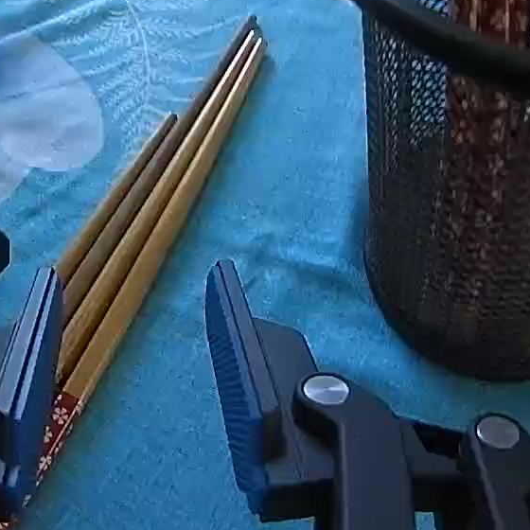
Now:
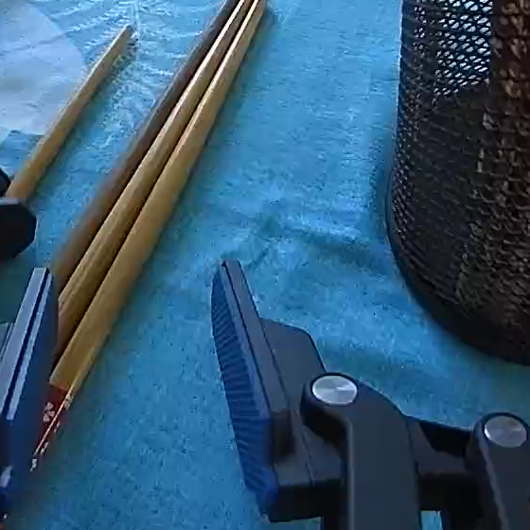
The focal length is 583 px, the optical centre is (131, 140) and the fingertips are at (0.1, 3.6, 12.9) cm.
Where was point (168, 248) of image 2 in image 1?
[171, 274]
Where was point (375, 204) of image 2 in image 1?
[354, 237]
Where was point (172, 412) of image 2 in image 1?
[171, 417]
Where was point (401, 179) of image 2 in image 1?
[374, 216]
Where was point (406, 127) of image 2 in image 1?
[377, 171]
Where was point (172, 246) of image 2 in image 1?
[175, 273]
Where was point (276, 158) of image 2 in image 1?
[269, 195]
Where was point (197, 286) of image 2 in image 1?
[195, 308]
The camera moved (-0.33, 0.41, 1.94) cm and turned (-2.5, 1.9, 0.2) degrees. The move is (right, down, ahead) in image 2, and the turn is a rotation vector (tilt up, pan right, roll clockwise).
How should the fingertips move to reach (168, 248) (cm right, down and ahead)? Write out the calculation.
Match in image 1: (171, 274)
Lens distortion: small
Corrected for the turn = (171, 274) rotated by (2.5, -1.9, -0.2) degrees = (152, 247)
Disparity in x = 152 - 168 = -16 px
Pixels from centre = 152 - 131 = 21 px
Depth = (focal length * move right - pixels from centre * move ahead) / disparity = (583 * (-0.33) - 21 * 1.94) / (-16) = (-192.39 - 40.74) / (-16) = -233.13 / (-16) = 14.6 cm
Right of the camera = (x - centre x) * depth / focal length = (168 - 131) * 14.6 / 583 = 0.9 cm
Down from the camera = (y - centre y) * depth / focal length = (248 - 140) * 14.6 / 583 = 2.7 cm
Offset = (right, down, depth) - fingertips = (0.9, 2.7, 14.6) - (0.1, 3.6, 12.9) = (0.8, -0.9, 1.7) cm
If I closed now, would that point be between the fingertips? no
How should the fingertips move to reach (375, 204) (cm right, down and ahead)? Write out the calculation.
Match in image 1: (354, 237)
Lens distortion: large, but it mostly cancels out here
Corrected for the turn = (354, 237) rotated by (2.5, -1.9, -0.2) degrees = (331, 209)
Disparity in x = 331 - 375 = -44 px
Pixels from centre = 331 - 131 = 200 px
Depth = (focal length * move right - pixels from centre * move ahead) / disparity = (583 * (-0.33) - 200 * 1.94) / (-44) = (-192.39 - 388) / (-44) = -580.39 / (-44) = 13.2 cm
Right of the camera ≈ 5.9 cm
Down from the camera ≈ 1.6 cm
Offset = (right, down, depth) - fingertips = (5.9, 1.6, 13.2) - (0.1, 3.6, 12.9) = (5.8, -2.0, 0.3) cm
If I closed now, would that point be between the fingertips? no
